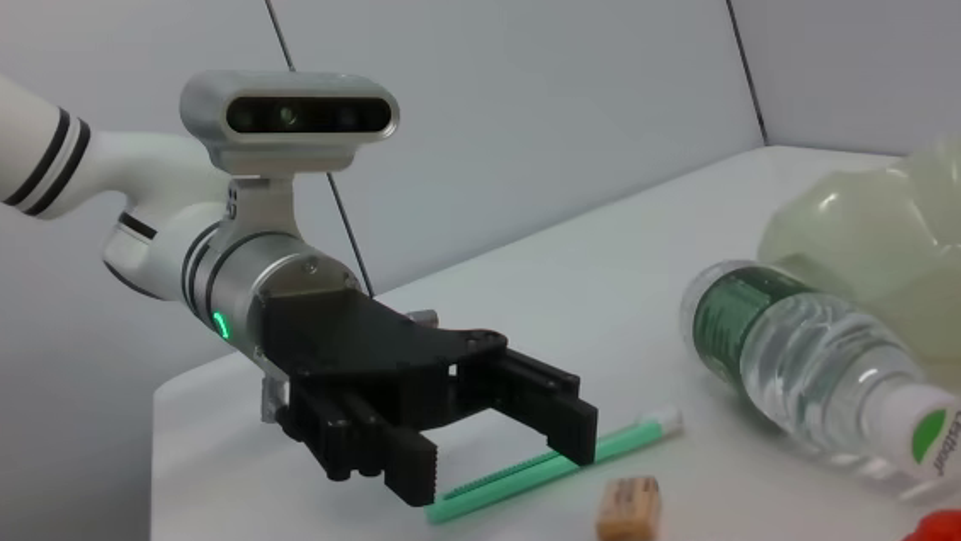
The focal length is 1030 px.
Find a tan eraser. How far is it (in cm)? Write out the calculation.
Pixel: (628, 511)
Endpoints: (597, 515), (660, 509)
Apparent size = sqrt((660 - 597)**2 + (515 - 509)**2) = 63 px
Real size ~ 2.5 cm
Distance = focal length * real size / apparent size = 1030 * 2.5 / 63 = 40.9 cm
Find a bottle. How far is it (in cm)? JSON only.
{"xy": [815, 358], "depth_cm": 41.4}
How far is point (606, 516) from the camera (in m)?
0.420
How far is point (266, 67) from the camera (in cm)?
85.9
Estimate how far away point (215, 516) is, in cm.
56.7
